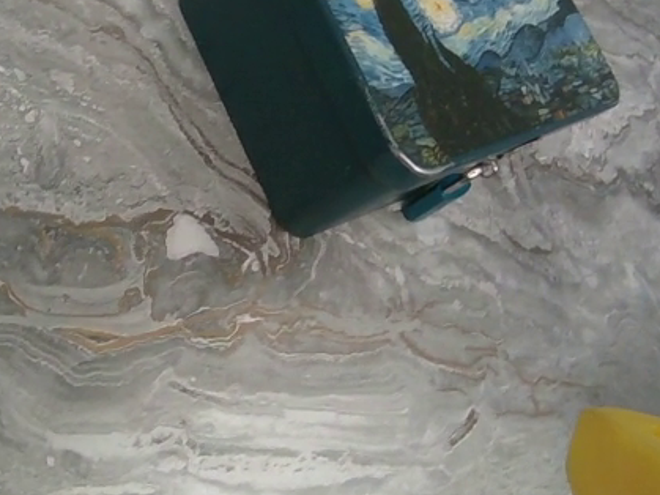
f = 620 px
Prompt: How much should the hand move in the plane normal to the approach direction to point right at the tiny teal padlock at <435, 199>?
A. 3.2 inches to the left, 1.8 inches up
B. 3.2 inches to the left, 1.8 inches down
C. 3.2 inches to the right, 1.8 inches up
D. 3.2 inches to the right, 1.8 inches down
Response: D

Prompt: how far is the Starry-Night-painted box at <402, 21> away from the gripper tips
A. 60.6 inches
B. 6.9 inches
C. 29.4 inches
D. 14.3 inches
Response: B

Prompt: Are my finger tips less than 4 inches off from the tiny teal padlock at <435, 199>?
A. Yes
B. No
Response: B

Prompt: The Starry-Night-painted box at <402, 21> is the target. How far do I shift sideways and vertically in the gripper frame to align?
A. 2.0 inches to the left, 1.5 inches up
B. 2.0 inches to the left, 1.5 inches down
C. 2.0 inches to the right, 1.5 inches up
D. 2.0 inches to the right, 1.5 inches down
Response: C

